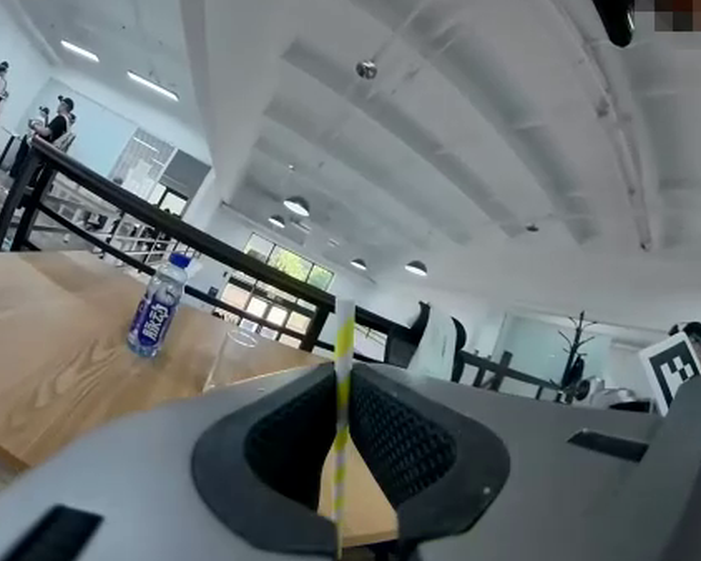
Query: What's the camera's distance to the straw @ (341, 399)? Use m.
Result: Estimated at 0.104 meters.
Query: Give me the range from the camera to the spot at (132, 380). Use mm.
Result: The camera is 328 millimeters from the spot at (132, 380).
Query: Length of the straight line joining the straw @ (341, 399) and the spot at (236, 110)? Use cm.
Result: ~381.0 centimeters
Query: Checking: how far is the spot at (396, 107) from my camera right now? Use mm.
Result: About 3020 millimeters.
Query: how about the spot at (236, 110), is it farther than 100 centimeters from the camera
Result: yes
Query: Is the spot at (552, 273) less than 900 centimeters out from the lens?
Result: yes
